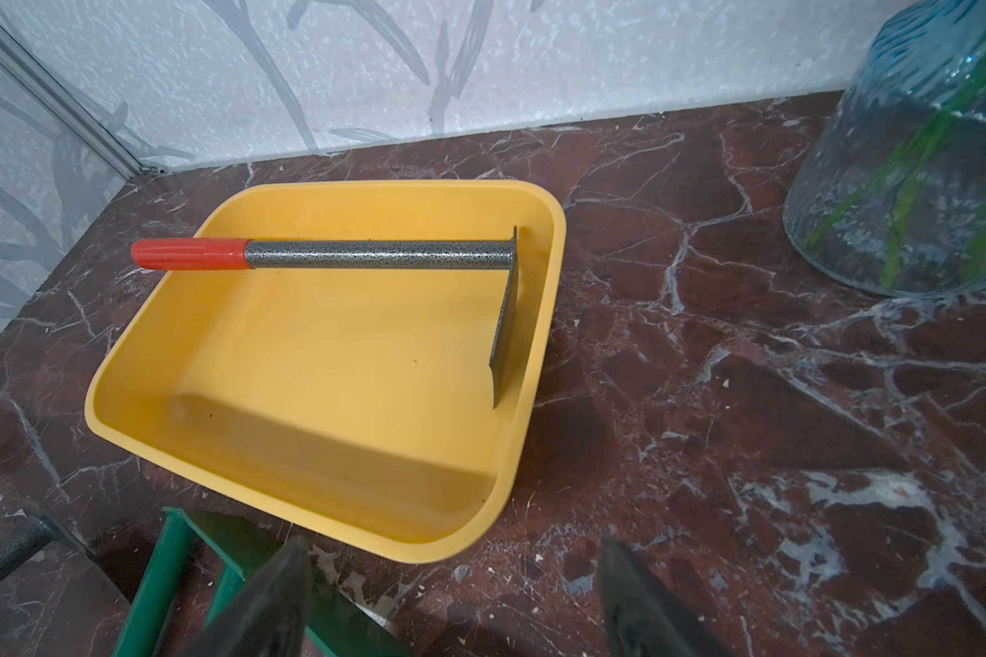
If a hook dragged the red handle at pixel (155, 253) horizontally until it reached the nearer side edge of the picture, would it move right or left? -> left
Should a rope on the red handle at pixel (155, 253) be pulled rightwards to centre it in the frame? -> yes
